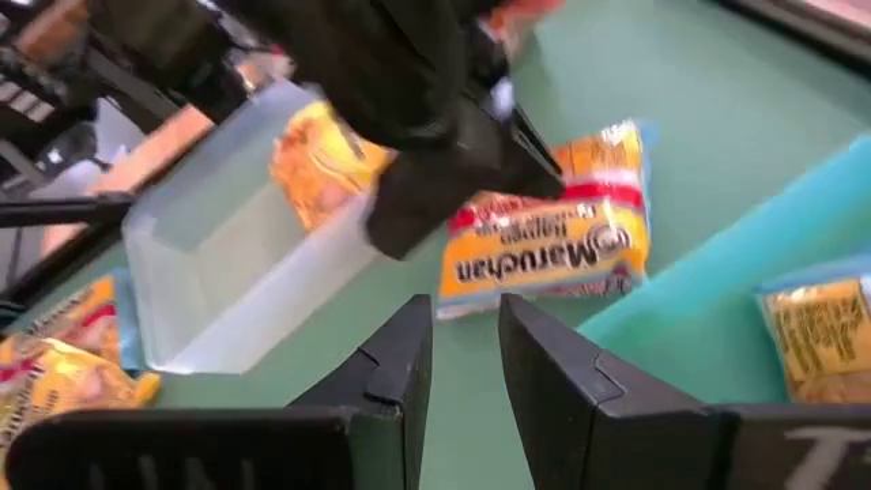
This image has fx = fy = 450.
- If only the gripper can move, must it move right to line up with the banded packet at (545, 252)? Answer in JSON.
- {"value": true}
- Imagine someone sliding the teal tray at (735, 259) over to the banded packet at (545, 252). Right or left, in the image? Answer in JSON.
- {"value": "left"}
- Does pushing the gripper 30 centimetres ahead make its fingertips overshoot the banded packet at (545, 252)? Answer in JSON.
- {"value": true}
